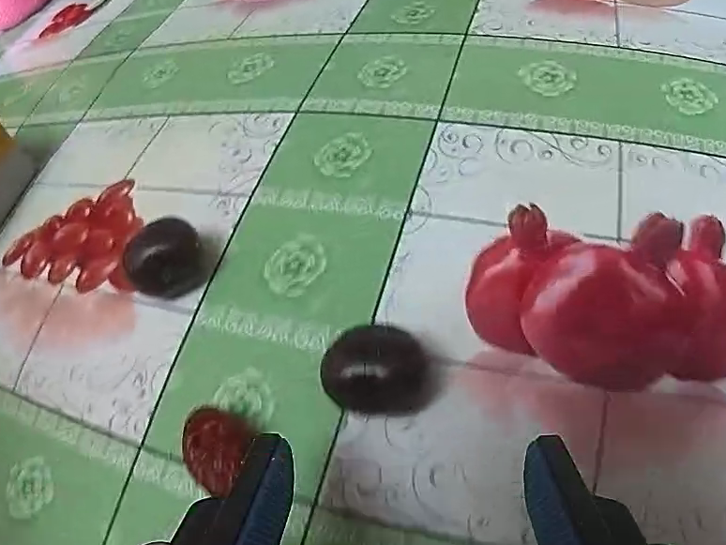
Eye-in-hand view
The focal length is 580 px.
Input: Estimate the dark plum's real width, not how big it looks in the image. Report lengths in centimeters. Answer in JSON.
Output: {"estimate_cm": 2.3}
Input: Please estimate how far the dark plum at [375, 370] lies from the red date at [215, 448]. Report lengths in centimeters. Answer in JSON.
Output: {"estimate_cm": 4.6}
